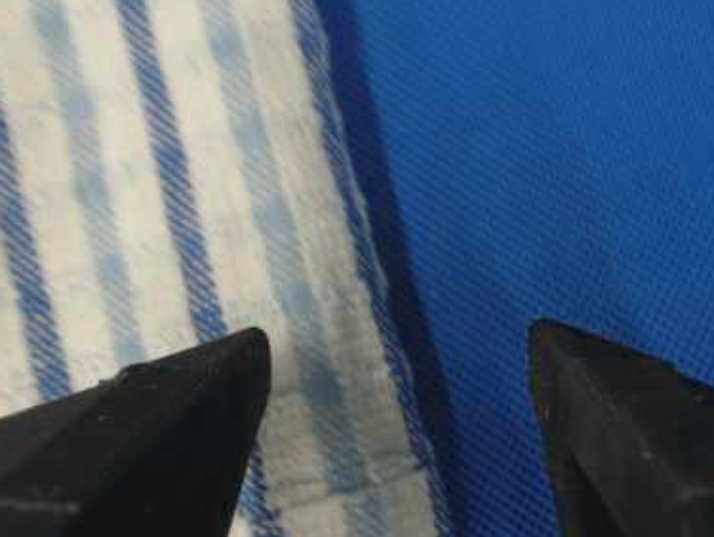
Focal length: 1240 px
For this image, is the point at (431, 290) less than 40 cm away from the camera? yes
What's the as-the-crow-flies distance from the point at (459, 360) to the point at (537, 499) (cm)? 2.2 cm
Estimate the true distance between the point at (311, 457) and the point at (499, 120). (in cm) 5.7 cm
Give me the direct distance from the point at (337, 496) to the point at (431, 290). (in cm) 3.3 cm
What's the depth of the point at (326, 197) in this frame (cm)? 17.4 cm
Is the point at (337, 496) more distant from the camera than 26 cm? no
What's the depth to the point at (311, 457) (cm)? 16.8 cm
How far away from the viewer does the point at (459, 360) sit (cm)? 17.6 cm
